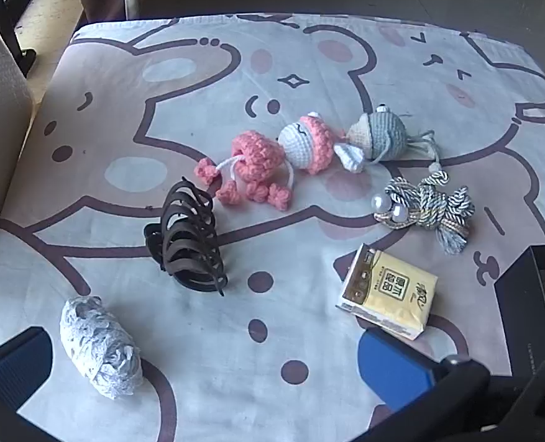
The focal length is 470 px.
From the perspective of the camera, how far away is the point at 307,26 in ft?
1.944

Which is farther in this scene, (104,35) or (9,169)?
(104,35)

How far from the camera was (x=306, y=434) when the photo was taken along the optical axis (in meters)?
0.310

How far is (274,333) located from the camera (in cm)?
35.3

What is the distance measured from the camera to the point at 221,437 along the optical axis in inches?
11.98

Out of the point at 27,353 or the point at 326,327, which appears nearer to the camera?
the point at 27,353

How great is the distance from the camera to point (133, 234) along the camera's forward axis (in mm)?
398

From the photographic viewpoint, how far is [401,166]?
46.1 centimetres

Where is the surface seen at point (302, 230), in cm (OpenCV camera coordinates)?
(2.7, 0.8, 40.7)

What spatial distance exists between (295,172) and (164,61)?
23.7cm

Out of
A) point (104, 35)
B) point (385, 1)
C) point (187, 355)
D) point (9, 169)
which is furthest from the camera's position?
point (385, 1)

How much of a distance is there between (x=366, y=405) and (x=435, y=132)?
1.021 feet

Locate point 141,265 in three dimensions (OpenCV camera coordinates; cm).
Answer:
(-11.1, 3.8, 38.1)

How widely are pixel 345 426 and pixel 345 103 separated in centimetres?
34.4

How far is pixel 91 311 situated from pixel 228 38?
0.398m

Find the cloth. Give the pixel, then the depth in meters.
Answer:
(224, 329), 0.352 meters

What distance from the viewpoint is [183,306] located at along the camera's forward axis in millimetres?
362

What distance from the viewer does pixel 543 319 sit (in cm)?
30.7

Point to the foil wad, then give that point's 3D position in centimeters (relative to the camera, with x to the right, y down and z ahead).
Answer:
[99, 354], at (-11.8, 9.4, 29.5)
